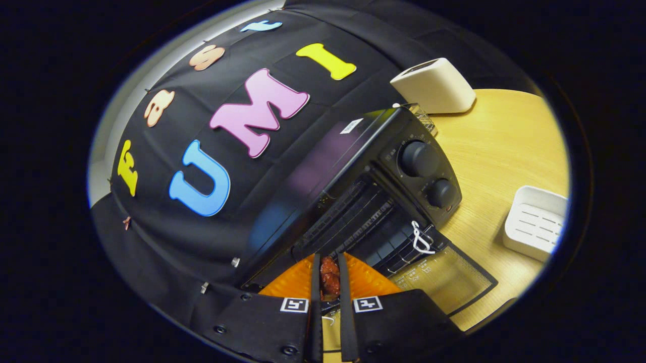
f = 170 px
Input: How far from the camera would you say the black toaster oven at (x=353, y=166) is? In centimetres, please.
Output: 13.3cm
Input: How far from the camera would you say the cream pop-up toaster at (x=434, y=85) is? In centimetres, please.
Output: 25.5cm
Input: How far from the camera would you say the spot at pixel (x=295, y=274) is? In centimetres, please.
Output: 10.0cm
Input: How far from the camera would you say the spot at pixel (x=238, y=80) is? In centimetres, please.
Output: 48.9cm
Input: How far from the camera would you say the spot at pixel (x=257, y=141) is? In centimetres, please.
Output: 59.4cm
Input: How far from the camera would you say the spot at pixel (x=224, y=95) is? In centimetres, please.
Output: 49.8cm
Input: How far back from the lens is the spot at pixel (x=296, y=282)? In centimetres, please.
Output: 8.9cm
